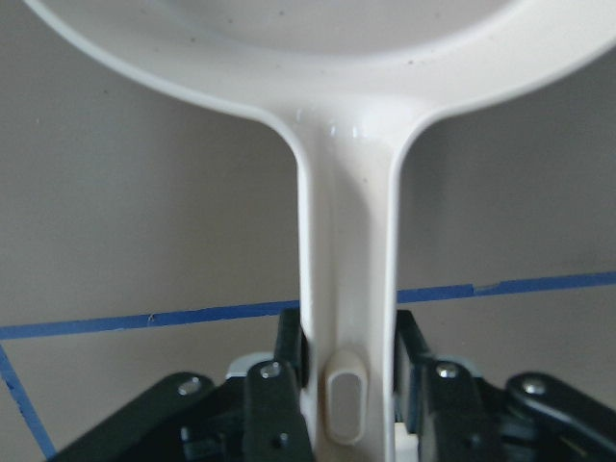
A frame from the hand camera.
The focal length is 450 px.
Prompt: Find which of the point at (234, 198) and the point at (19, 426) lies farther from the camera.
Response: the point at (19, 426)

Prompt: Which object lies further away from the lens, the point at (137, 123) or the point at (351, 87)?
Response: the point at (137, 123)

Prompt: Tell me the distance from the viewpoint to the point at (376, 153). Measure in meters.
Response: 0.149 meters

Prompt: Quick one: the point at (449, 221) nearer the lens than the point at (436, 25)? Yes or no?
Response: no

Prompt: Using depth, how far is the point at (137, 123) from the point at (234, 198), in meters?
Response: 0.057 meters

